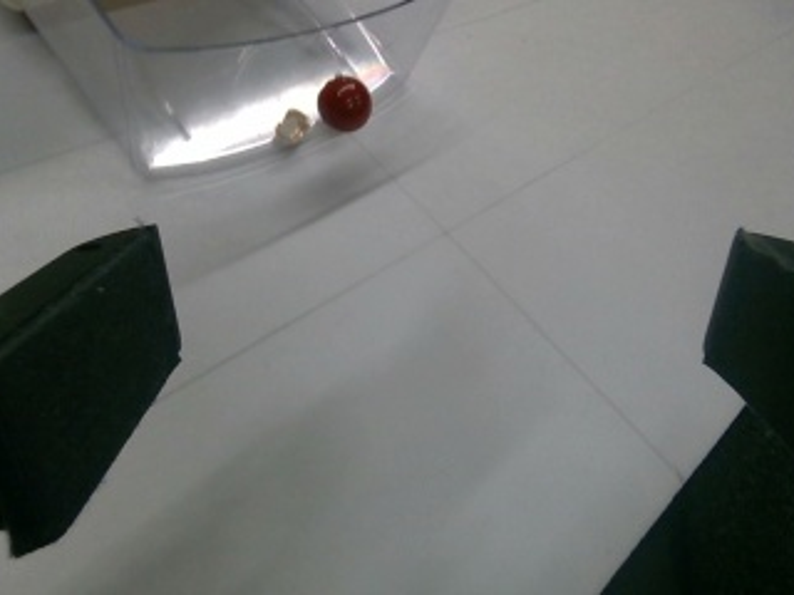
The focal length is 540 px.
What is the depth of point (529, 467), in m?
0.152
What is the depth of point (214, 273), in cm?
16.3
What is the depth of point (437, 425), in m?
0.152
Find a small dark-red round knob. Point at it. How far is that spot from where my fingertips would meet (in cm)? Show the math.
Where the fingertips would meet: at (428, 274), depth: about 10.8 cm
Small dark-red round knob: at (343, 100), depth: about 16.8 cm
Forward = object depth - fingertip depth = 16.8 - 10.8 = 6.0 cm
Right of the fingertips: about -2.4 cm
Down from the fingertips: about -5.7 cm
Straight-line distance = sqrt(forward^2 + right^2 + down^2) = sqrt(6.0^2 + (-2.4)^2 + (-5.7)^2) = 8.6 cm
